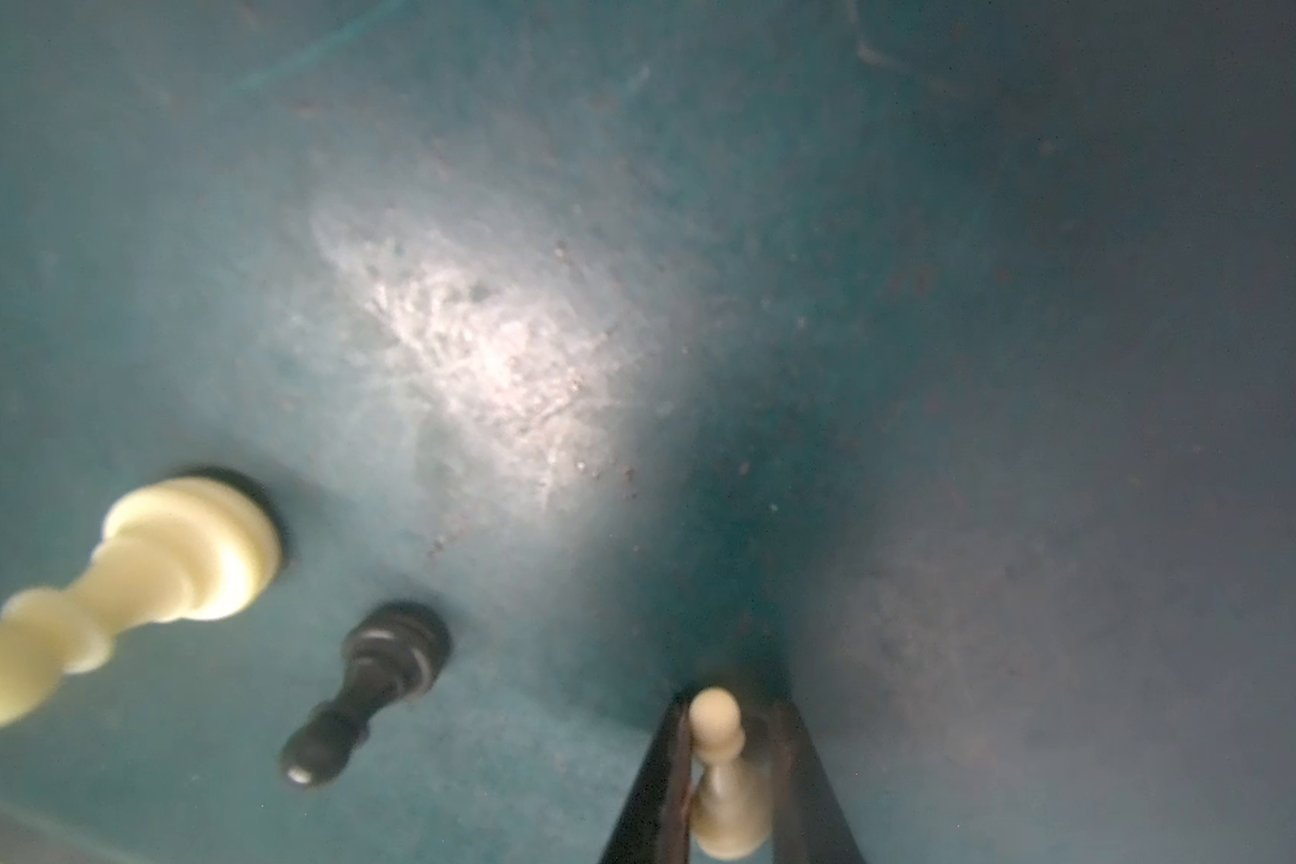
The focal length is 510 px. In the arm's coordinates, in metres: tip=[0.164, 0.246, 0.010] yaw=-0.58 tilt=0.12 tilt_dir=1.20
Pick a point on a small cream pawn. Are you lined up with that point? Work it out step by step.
Small cream pawn: pixel (719, 797)
Where the gripper would land: (716, 740)
Offset right in the image: about 0.000 m
Offset up in the image: about -0.009 m
Image right, in the arm's axes = (cos(yaw), sin(yaw)) = (cos(-0.58), sin(-0.58)) = (0.836, -0.548)
Image up, in the arm's axes = (-sin(yaw), cos(yaw)) = (0.548, 0.836)
Move = offset right * image right + offset up * image up = 0.000 * (0.836, -0.548) + (-0.009) * (0.548, 0.836) = (-0.005, -0.008) m
Goal = tip + move = (0.164, 0.246) + (-0.005, -0.008) = (0.159, 0.238) m
Distance to move = sqrt((-0.005)^2 + (-0.008)^2) = 0.009 m
Lined up (within 0.02 m)? 0.009 < 0.02, so yes
